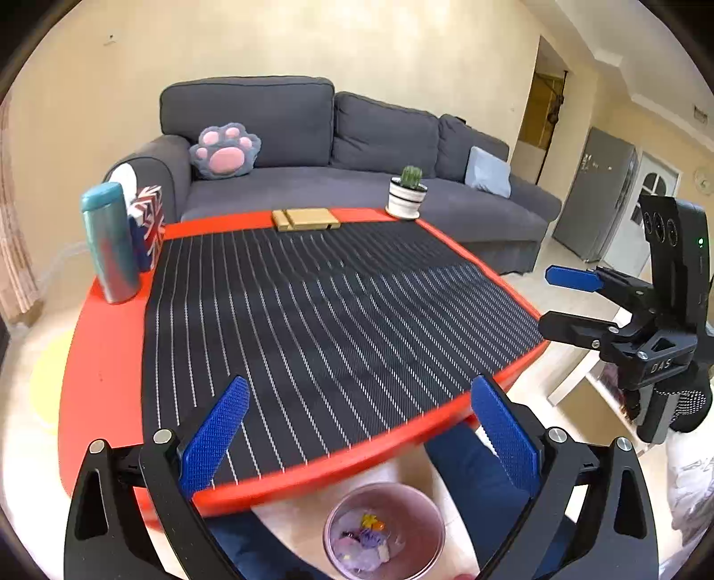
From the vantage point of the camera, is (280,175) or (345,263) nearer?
(345,263)

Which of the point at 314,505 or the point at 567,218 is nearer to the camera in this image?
the point at 314,505

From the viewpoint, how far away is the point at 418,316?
1.220 feet

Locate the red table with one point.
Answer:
[102,357]

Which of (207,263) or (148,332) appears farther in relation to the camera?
(207,263)

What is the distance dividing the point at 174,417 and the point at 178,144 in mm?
929

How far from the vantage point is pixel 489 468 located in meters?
0.371

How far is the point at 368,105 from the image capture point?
110.2 centimetres

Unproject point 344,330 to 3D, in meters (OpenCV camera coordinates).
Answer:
(-0.018, 0.033, 0.323)

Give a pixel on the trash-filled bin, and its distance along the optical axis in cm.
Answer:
(383, 530), 45.3 cm

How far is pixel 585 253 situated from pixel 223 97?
3815 millimetres

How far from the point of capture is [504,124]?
1.840 metres

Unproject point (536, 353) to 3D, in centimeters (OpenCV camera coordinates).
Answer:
(27.5, 8.0, 35.9)

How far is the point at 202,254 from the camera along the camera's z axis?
39.4 centimetres

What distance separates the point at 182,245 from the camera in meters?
0.406

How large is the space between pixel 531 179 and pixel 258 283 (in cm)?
387.3

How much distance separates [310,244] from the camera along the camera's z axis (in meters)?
0.477

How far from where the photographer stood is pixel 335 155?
1.203 meters

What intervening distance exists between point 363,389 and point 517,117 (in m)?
2.877
